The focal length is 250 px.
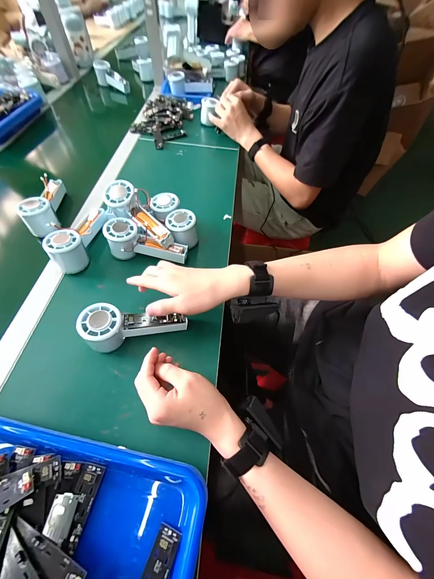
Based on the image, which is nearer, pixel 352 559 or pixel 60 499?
pixel 352 559

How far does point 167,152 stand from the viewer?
27.54 inches

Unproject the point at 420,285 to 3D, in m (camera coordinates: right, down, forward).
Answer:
(0.218, -0.004, 0.265)

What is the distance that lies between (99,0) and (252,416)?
2.299 m

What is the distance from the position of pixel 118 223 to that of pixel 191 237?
13.5cm

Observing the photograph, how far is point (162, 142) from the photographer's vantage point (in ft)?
2.307

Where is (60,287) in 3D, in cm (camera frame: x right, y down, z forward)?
(-28.0, -0.4, 44.2)

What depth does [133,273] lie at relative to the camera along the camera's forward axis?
466 mm

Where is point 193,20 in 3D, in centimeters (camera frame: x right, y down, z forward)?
(-11.2, -130.1, 120.0)

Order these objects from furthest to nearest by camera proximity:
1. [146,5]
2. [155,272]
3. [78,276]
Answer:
[146,5], [78,276], [155,272]

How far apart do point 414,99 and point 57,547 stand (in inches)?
95.64

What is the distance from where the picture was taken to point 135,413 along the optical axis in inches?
13.24

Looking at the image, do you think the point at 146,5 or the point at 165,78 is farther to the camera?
the point at 165,78

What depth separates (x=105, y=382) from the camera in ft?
1.181

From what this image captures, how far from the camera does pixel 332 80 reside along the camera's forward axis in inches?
20.14

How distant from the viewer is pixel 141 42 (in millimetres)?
1065

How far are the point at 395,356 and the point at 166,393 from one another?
278 mm

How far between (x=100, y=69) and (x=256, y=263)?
103.8 centimetres

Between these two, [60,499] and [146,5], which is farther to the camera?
[146,5]

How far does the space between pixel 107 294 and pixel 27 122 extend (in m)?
0.721

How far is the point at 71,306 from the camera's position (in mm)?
429

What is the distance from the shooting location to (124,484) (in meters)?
0.276

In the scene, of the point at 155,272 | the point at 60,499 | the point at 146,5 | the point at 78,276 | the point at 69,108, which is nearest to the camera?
the point at 60,499
